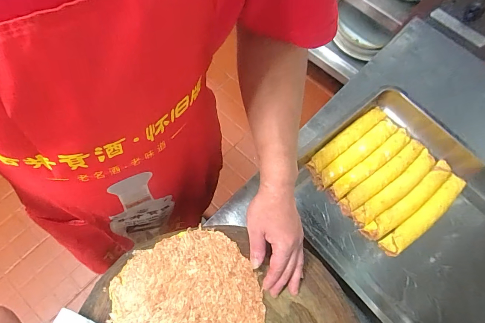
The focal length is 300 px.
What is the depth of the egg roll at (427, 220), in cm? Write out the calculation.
Edge pixels: (384, 252), (464, 181)
Physical size ≈ 21.3 cm
Apparent size = √((464 - 384)² + (252 - 181)²) = 107 px
Depth = focal length × physical size / apparent size = 300 × 21.3 / 107 = 59.7 cm
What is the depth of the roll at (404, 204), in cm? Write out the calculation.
Edge pixels: (361, 230), (446, 164)
Physical size ≈ 21.6 cm
Apparent size = √((446 - 361)² + (230 - 164)²) = 108 px
Depth = focal length × physical size / apparent size = 300 × 21.6 / 108 = 60.0 cm
